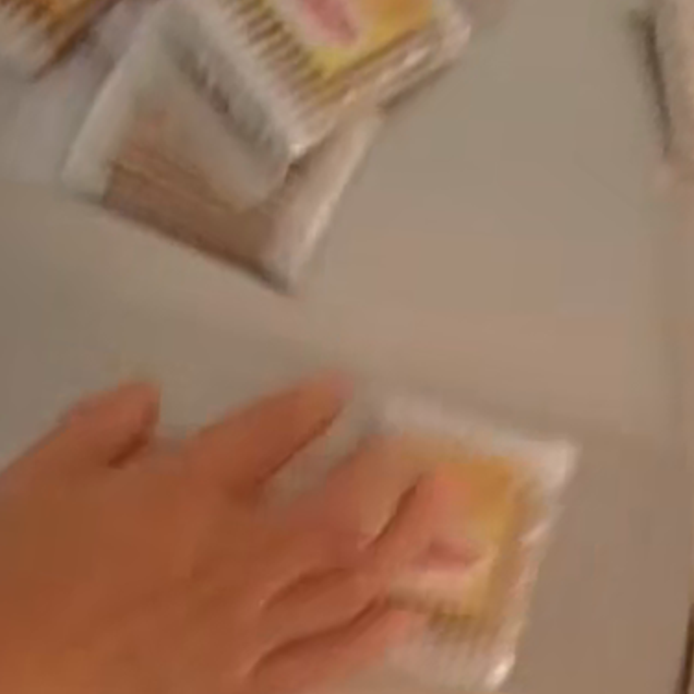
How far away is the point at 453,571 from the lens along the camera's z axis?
0.394 meters

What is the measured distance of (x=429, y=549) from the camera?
0.392m

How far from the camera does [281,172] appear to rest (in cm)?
39.7

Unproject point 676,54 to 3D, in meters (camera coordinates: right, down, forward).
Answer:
(0.099, -0.087, 0.430)

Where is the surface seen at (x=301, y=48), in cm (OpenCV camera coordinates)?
(-1.2, -8.3, 40.3)

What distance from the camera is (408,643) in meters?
0.391

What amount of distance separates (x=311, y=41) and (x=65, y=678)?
18.7cm

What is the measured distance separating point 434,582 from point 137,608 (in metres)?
0.089

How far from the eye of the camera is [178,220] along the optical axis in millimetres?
409

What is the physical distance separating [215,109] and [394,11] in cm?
6.1

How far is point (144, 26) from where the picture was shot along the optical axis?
1.327 ft

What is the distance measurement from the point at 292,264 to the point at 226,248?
0.064 ft

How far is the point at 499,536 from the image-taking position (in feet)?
1.308

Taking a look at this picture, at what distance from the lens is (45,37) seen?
0.408 metres

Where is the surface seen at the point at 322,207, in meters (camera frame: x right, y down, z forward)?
(-0.007, -0.040, 0.411)

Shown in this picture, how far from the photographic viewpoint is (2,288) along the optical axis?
728 mm

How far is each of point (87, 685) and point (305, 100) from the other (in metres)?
0.169
